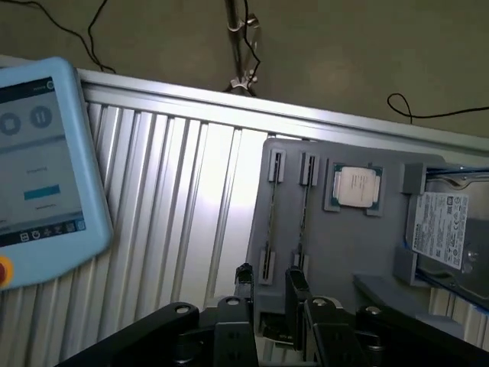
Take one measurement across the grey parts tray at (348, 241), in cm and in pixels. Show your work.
Physical span ≈ 16.7 cm
Opposite edges: (253, 225), (401, 242)
Span in the image = √((401 − 253)² + (242 − 225)²) = 149 px
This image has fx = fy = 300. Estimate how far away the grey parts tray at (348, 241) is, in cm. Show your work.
Depth = focal length × physical span ÷ span in the image = 300 × 16.7 ÷ 149 = 33.6 cm
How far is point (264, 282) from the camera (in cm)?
31.8
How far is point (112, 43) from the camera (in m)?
1.18
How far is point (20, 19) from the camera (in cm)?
117.8
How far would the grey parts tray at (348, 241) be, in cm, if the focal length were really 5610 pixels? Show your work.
Depth = focal length × physical span ÷ span in the image = 5610 × 16.7 ÷ 149 = 628.8 cm
